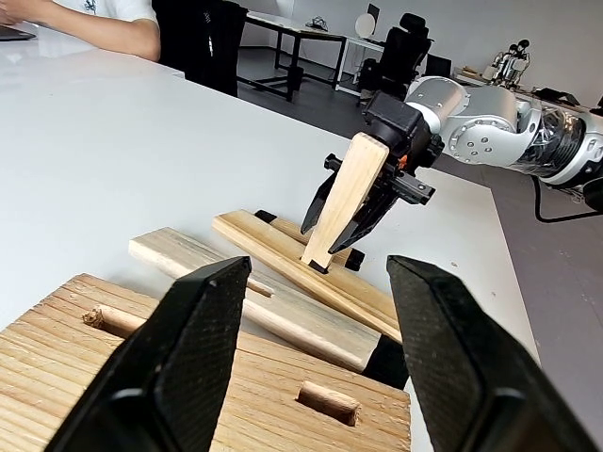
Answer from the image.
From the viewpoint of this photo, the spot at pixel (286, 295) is 23.0 centimeters away.
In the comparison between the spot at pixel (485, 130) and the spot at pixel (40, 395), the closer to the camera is the spot at pixel (40, 395).
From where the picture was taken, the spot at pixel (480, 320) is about 6.1 centimeters away.
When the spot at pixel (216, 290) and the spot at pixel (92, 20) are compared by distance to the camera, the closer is the spot at pixel (216, 290).
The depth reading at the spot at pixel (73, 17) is 64.9 centimeters.
